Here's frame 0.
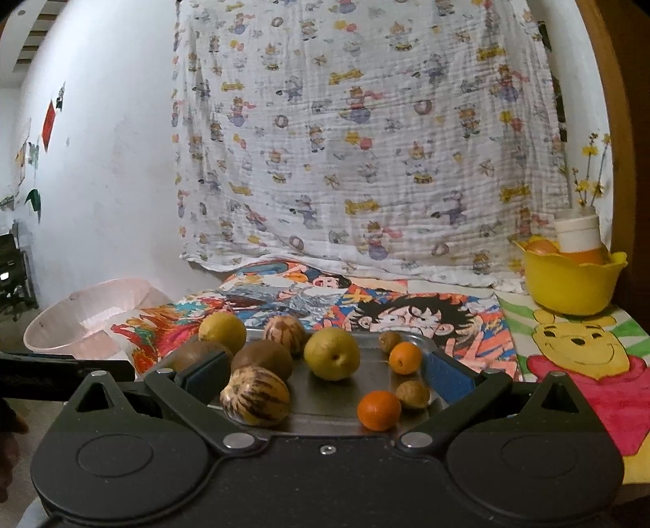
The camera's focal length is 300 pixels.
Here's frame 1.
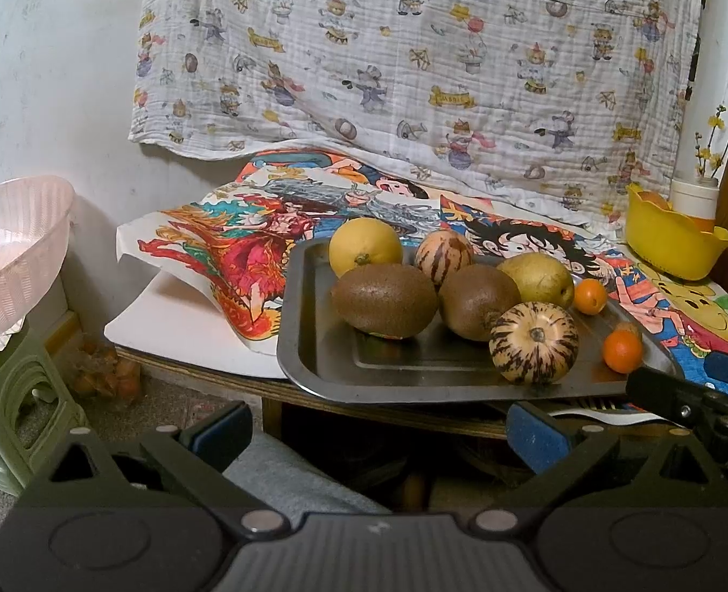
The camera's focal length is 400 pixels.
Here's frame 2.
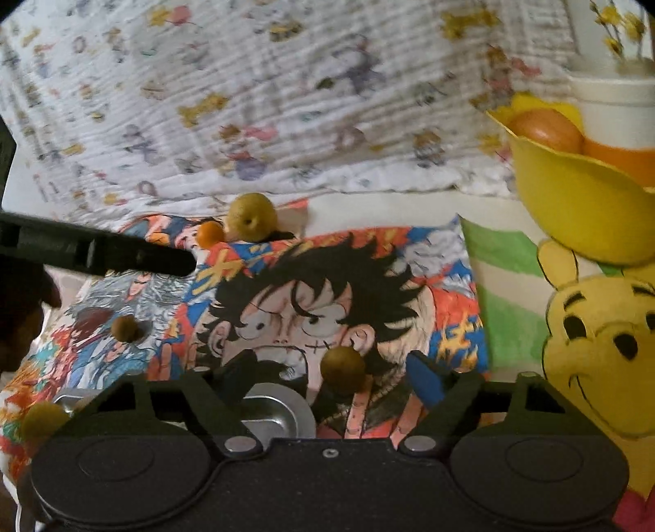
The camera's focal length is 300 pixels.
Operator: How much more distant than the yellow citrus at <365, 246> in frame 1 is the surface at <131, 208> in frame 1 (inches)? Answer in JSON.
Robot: {"value_in": 18.1}
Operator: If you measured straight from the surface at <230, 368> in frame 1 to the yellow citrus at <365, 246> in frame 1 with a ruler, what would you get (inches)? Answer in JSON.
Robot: {"value_in": 4.9}
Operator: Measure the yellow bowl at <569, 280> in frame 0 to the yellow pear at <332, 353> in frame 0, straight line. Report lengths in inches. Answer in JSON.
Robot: {"value_in": 14.2}
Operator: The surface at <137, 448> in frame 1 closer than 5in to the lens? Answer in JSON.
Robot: {"value": true}
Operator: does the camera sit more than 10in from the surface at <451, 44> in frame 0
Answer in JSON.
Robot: {"value": true}
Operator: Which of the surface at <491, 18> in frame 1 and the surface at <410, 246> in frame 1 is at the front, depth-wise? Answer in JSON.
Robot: {"value": "surface at <410, 246> in frame 1"}
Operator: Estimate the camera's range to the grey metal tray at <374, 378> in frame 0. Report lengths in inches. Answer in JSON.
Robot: {"value_in": 11.8}
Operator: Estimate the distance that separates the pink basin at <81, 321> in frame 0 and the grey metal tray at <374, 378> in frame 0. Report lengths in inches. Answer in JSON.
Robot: {"value_in": 49.9}
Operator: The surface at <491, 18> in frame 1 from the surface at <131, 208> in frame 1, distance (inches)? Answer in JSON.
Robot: {"value_in": 30.4}
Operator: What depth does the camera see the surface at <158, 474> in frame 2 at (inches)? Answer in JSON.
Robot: {"value_in": 1.6}
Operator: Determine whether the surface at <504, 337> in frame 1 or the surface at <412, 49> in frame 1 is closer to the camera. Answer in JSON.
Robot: {"value": "surface at <504, 337> in frame 1"}
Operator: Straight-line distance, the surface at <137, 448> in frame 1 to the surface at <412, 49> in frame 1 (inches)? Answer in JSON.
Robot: {"value_in": 23.9}
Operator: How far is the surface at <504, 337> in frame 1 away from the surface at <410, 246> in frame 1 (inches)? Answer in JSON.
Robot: {"value_in": 7.1}
